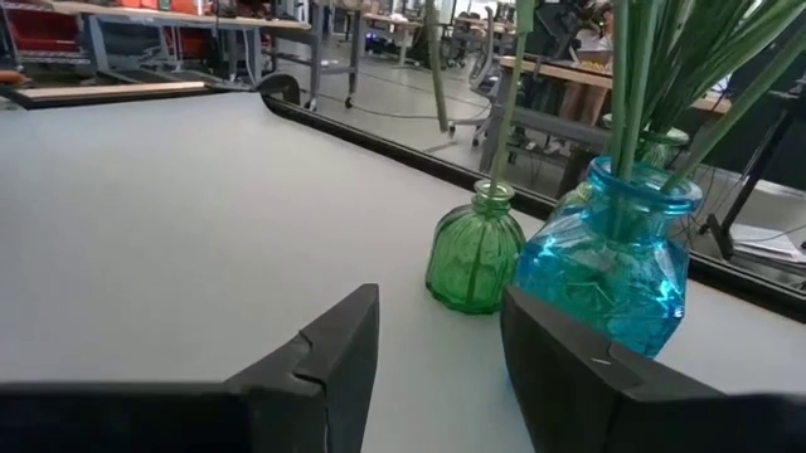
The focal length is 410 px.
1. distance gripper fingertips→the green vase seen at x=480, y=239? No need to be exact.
6 in
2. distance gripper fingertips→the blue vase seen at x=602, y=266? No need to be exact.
4 in
